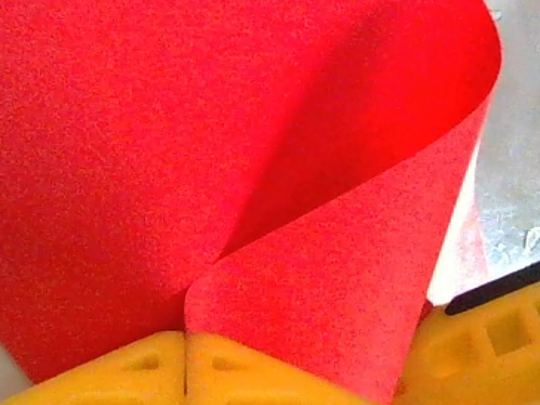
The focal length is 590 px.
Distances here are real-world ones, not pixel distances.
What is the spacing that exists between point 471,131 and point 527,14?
0.044 m

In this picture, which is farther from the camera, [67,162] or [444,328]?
[444,328]

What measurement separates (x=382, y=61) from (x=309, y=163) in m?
0.023

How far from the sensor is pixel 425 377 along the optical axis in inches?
5.20

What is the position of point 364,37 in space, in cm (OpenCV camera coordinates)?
(1.6, -2.8, 10.1)

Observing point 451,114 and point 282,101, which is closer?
point 282,101

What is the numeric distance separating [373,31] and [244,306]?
0.051 metres

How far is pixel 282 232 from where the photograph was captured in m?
0.096

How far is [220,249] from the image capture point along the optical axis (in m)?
0.093

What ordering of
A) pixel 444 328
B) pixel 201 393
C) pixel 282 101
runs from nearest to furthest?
1. pixel 201 393
2. pixel 282 101
3. pixel 444 328

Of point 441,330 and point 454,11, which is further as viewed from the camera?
point 441,330

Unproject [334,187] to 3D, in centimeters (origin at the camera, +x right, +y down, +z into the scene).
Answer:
(1.1, -0.3, 10.5)

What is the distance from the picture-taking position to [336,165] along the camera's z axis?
10.4 centimetres

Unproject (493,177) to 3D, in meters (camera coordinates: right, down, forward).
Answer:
(0.053, -0.006, 0.151)

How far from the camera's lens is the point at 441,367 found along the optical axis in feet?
0.448

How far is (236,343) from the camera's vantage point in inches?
3.51

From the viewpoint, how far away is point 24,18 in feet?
0.213

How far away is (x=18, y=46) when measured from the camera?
6.5cm

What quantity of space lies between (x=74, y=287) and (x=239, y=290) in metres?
0.026

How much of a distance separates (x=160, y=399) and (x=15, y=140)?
3.6 centimetres

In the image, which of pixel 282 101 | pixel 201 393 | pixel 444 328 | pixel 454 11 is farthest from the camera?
pixel 444 328

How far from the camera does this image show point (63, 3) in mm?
67
